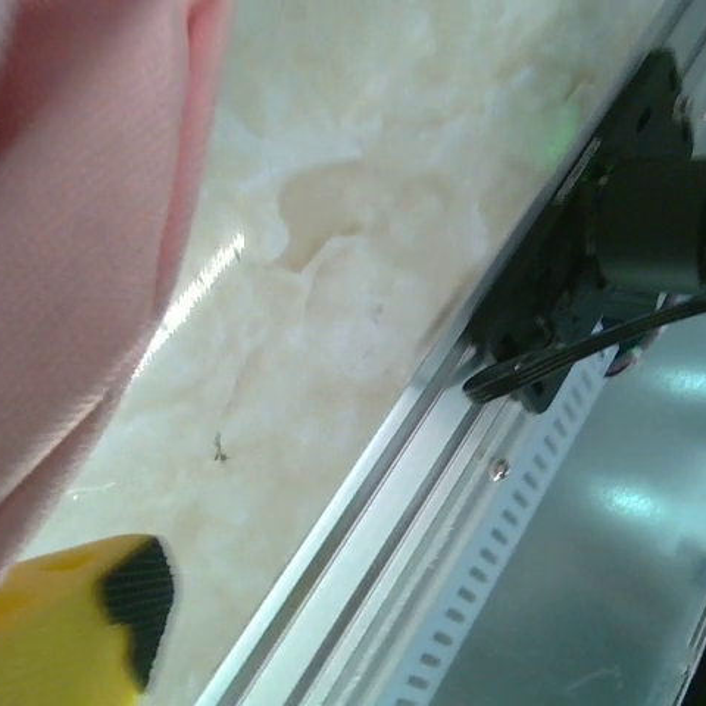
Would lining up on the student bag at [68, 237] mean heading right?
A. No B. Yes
A. No
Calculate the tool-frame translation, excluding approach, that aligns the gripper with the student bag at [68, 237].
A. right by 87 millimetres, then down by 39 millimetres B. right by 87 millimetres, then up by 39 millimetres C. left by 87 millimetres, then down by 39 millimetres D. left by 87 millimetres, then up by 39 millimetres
D. left by 87 millimetres, then up by 39 millimetres
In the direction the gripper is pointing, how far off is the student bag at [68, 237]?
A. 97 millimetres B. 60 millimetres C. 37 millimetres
B. 60 millimetres
